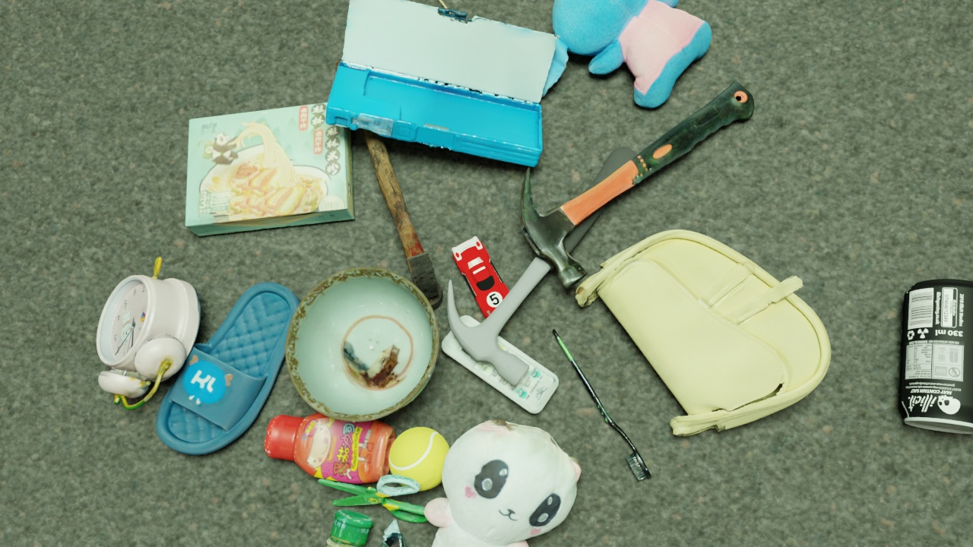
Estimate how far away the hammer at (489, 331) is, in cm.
78.5
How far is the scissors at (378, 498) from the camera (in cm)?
72.1
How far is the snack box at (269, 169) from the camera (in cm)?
84.2
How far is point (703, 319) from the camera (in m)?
0.695
